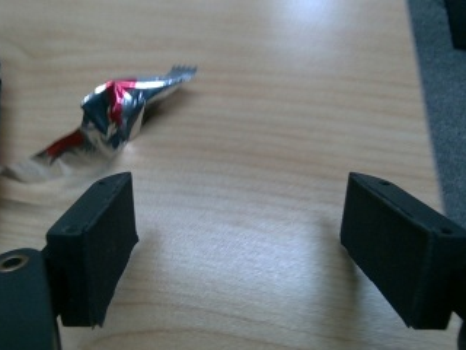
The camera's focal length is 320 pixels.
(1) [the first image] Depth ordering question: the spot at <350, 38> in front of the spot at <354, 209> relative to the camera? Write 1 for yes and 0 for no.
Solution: 0
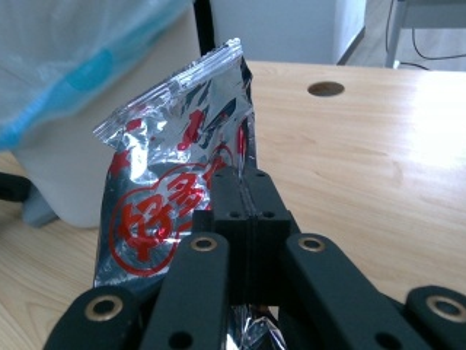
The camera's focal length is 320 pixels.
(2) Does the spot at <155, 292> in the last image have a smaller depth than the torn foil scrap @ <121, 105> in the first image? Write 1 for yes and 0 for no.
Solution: 1
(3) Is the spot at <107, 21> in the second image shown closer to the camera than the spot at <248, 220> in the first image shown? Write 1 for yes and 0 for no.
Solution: 0
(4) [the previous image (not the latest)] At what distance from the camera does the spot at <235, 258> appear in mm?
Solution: about 109 mm
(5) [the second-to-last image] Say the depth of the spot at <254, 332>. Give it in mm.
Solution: about 98 mm
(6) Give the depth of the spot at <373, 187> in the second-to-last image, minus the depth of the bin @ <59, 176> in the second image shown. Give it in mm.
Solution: -165 mm
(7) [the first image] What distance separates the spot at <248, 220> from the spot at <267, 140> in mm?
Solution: about 36 mm
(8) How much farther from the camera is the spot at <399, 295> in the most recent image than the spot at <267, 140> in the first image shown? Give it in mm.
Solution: 84 mm
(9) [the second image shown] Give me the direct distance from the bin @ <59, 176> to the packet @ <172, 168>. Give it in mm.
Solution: about 167 mm
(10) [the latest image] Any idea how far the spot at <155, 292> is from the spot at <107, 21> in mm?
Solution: about 184 mm
